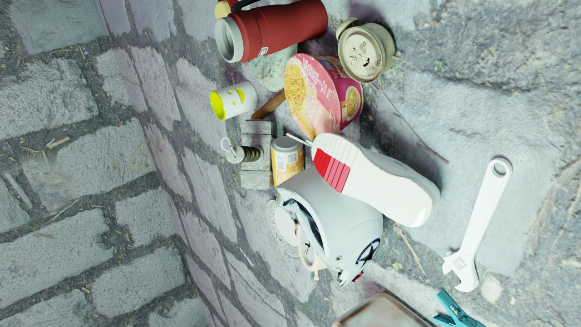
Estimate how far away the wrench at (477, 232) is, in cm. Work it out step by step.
Opposite edges: (498, 156), (458, 290)
Real size across the line of sight ≈ 22.0 cm
Apparent size = √((498 − 458)² + (290 − 156)²) = 140 px
Focal length ≈ 420 px
Distance = focal length × real size ÷ apparent size = 420 × 22.0 ÷ 140 = 66.0 cm
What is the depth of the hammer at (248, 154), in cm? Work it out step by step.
Opposite edges: (248, 119), (248, 189)
Real size across the line of sight ≈ 16.0 cm
Apparent size = 189 − 119 = 70 px
Distance = focal length × real size ÷ apparent size = 420 × 16.0 ÷ 70 = 96.0 cm
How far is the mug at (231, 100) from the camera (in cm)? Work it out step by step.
Opposite edges: (211, 107), (256, 92)
Real size across the line of sight ≈ 12.9 cm
Apparent size = √((256 − 211)² + (107 − 92)²) = 47 px
Distance = focal length × real size ÷ apparent size = 420 × 12.9 ÷ 47 = 115.3 cm
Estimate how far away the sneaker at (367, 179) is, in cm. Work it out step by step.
Opposite edges: (312, 145), (434, 209)
Real size across the line of sight ≈ 24.2 cm
Apparent size = √((434 − 312)² + (209 − 145)²) = 138 px
Distance = focal length × real size ÷ apparent size = 420 × 24.2 ÷ 138 = 73.7 cm
